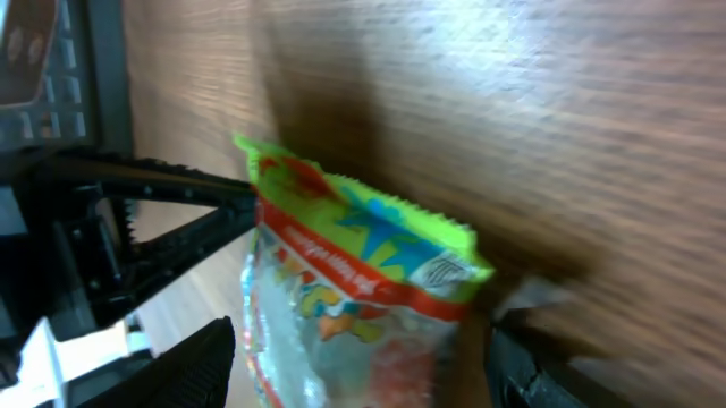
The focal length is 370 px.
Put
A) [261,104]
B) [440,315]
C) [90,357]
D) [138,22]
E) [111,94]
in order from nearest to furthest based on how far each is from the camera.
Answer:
[440,315] → [261,104] → [138,22] → [111,94] → [90,357]

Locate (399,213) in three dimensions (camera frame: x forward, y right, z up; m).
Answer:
(0.110, 0.012, -0.003)

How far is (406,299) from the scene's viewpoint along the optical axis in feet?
0.321

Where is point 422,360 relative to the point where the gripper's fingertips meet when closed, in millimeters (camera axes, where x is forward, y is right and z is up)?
(5, 17, -8)

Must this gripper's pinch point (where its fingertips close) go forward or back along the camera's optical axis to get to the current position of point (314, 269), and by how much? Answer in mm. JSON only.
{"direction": "forward", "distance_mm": 24}

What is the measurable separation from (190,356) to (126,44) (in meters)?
0.429

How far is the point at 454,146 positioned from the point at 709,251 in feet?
0.179

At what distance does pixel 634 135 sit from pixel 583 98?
0.039 feet

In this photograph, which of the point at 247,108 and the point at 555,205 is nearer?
the point at 555,205

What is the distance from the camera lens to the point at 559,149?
0.078 meters

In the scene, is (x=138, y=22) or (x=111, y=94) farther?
(x=111, y=94)

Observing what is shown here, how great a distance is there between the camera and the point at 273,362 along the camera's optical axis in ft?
0.425

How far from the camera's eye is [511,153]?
86 millimetres

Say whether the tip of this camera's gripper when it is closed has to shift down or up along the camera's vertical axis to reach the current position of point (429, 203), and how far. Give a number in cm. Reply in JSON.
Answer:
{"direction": "up", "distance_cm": 3.5}

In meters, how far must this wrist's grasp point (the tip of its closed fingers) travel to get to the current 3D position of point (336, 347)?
0.013

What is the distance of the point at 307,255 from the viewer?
0.123m

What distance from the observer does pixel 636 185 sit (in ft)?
0.224

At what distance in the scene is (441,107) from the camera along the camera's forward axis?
0.325 ft

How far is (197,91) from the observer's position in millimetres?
241

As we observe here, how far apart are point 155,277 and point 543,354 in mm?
142

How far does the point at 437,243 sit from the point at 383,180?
1.17 inches

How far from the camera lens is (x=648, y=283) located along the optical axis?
69 mm

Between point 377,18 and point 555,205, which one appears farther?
point 377,18

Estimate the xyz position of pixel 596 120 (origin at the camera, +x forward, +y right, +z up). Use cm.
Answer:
(7.2, 4.7, 1.6)

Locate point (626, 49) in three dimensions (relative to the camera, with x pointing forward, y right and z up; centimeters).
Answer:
(6.7, 4.9, 2.8)

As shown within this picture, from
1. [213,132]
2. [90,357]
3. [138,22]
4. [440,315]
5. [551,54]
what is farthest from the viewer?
[90,357]

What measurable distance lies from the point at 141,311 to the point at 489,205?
65.8cm
